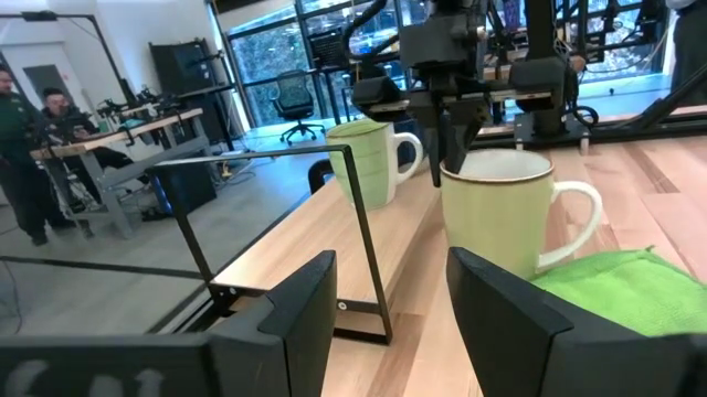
If the gripper moves 60 centimetres in the direction it points, is it still short of the light green mug located at (371, 138), or not?
[1] Yes
[2] No
2
Sighting down the gripper, is the light green mug located at (371, 138) within 3.5 centimetres of that line?
[1] No
[2] Yes
2
